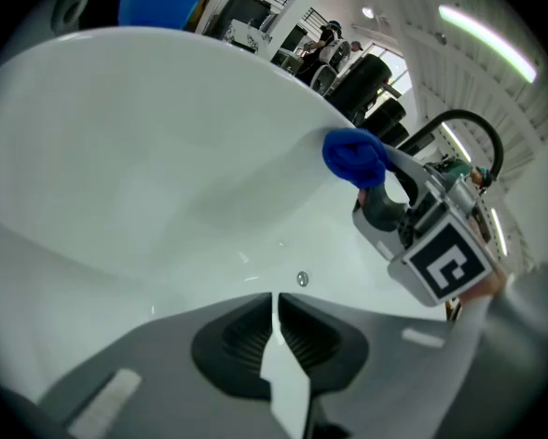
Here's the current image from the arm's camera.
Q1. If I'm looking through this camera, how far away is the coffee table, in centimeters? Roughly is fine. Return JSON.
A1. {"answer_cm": null}

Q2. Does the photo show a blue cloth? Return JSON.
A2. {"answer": true}

